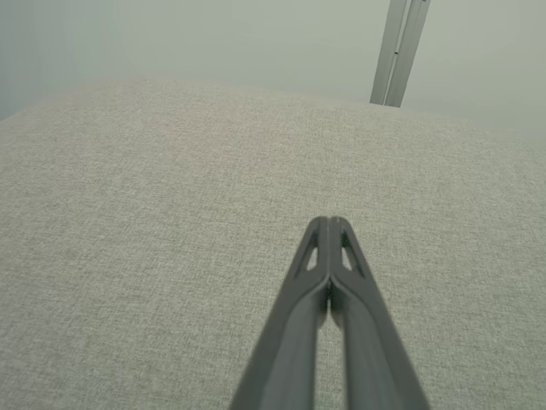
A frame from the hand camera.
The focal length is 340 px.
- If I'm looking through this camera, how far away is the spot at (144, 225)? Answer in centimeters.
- Its depth is about 23.7 centimeters.
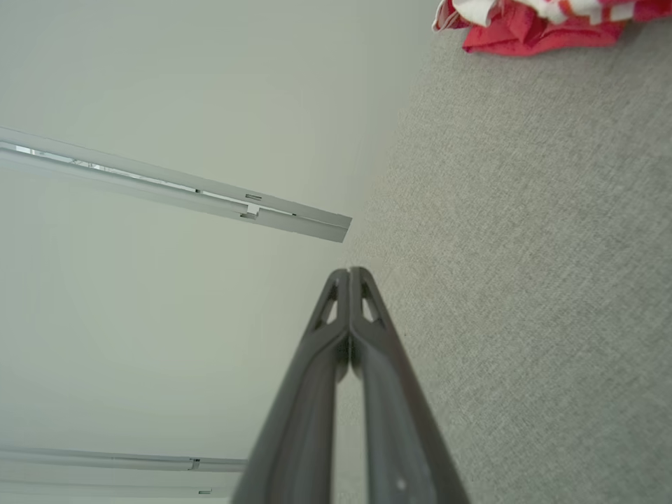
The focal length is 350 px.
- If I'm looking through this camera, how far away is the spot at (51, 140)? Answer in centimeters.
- Its depth is about 64.3 centimeters.
